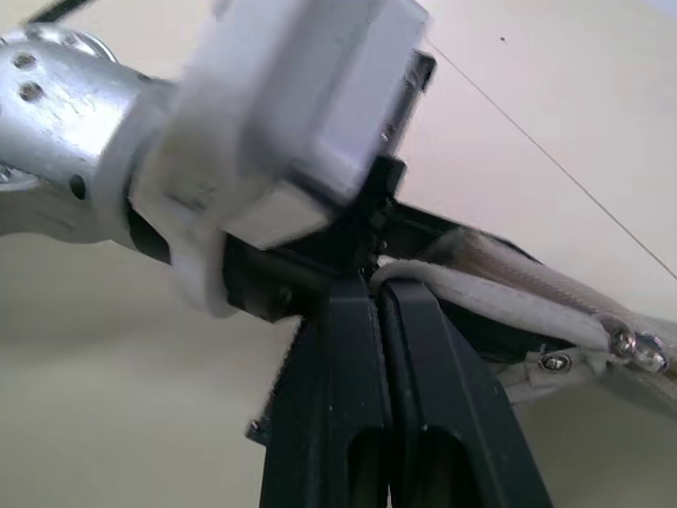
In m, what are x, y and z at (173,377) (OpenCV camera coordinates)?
(-0.059, 0.044, 0.164)

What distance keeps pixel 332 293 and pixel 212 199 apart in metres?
0.026

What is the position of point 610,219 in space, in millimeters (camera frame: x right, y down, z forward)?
(161, -21, 280)

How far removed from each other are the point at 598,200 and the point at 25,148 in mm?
297

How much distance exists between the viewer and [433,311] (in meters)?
0.074

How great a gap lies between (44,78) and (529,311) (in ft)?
0.439

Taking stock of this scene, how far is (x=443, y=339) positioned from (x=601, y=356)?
4.9 centimetres

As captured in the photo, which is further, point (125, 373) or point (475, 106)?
point (475, 106)

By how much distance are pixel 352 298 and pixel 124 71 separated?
100 mm

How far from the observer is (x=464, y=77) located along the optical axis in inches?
14.35

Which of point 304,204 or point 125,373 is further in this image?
point 125,373

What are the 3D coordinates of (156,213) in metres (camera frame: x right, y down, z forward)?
(-0.037, -0.008, 0.094)

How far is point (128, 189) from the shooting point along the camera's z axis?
4.52 inches

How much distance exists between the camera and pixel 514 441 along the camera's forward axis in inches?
2.35

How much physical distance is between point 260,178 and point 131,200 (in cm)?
5.0

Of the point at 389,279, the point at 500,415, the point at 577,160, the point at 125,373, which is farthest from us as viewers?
the point at 577,160

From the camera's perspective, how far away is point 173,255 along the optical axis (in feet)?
0.352

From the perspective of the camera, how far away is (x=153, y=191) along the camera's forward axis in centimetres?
8.8

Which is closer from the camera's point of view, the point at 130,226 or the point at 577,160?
the point at 130,226

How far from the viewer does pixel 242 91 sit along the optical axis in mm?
69

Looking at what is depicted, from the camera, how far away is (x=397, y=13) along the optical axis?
0.258 ft

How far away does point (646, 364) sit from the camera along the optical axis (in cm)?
10.1

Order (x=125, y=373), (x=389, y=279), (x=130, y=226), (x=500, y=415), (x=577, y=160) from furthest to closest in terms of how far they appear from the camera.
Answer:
(x=577, y=160), (x=125, y=373), (x=130, y=226), (x=389, y=279), (x=500, y=415)
